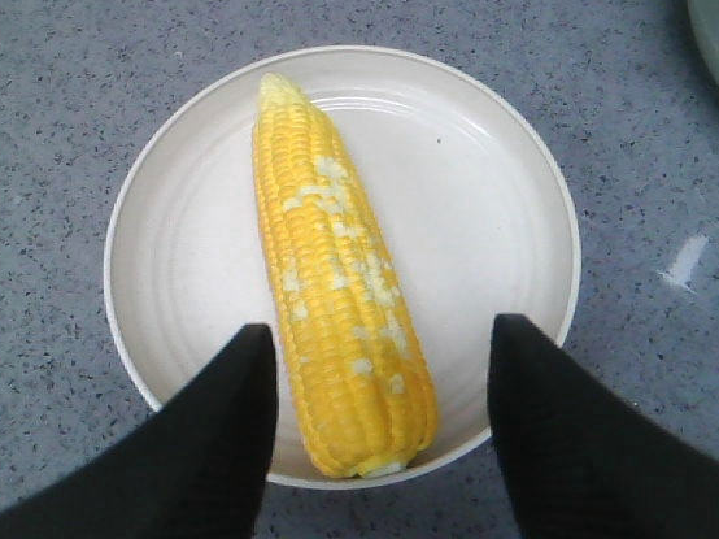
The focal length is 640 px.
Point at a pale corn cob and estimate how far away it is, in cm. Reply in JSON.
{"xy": [360, 377], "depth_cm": 20.5}
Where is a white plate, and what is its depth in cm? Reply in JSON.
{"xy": [471, 201], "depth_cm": 28.5}
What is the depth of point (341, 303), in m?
0.22
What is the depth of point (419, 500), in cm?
23.5
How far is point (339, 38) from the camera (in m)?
0.34
